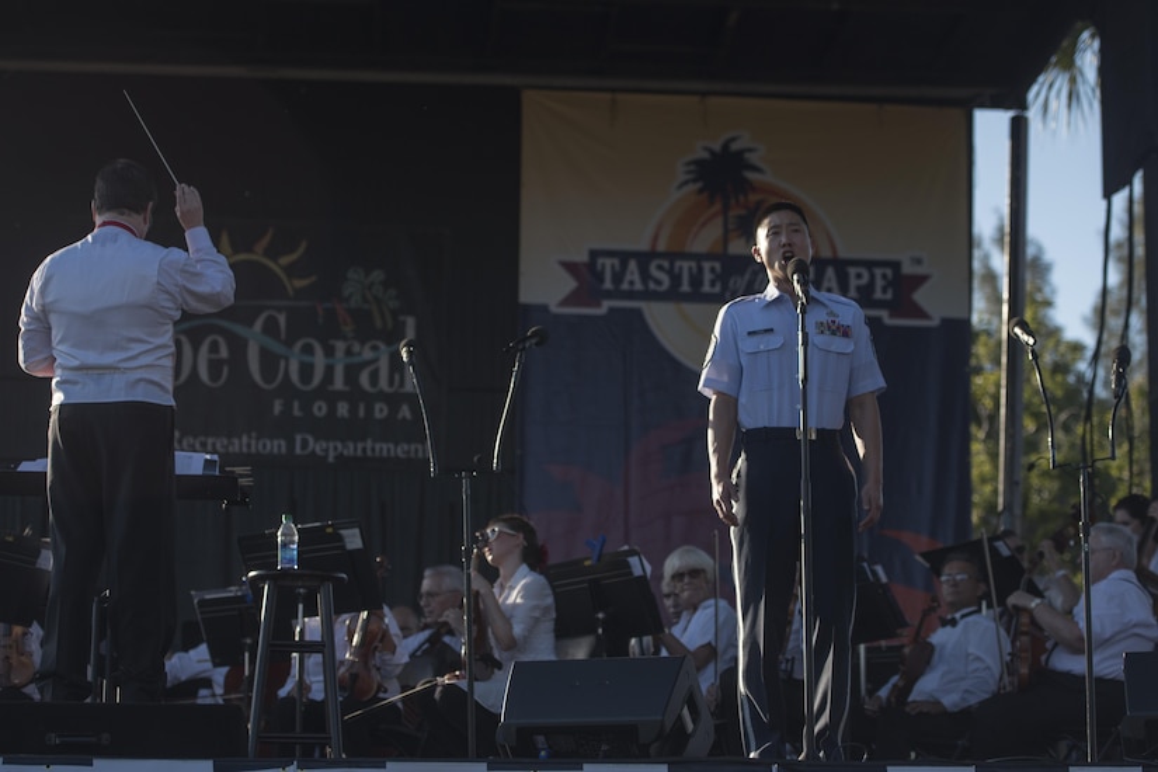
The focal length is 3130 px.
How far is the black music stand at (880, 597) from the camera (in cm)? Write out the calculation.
Opposite edges: (861, 558), (857, 645)
Physical size across the view ≈ 40.9 cm
Apparent size = √((861 − 857)² + (645 − 558)²) = 87 px
Depth = focal length × physical size / apparent size = 3130 × 40.9 / 87 = 1471.5 cm
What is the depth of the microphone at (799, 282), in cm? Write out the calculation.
Opposite edges: (797, 258), (799, 304)
Physical size across the view ≈ 14.0 cm
Apparent size = √((799 − 797)² + (304 − 258)²) = 46 px
Depth = focal length × physical size / apparent size = 3130 × 14.0 / 46 = 952.6 cm
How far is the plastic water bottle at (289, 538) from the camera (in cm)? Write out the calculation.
Opposite edges: (287, 513), (287, 569)
Physical size across the view ≈ 18.8 cm
Apparent size = 569 − 513 = 56 px
Depth = focal length × physical size / apparent size = 3130 × 18.8 / 56 = 1050.8 cm
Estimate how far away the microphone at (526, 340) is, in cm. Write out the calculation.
Opposite edges: (504, 350), (548, 335)
Physical size across the view ≈ 17.3 cm
Apparent size = √((548 − 504)² + (350 − 335)²) = 46 px
Depth = focal length × physical size / apparent size = 3130 × 17.3 / 46 = 1177.2 cm
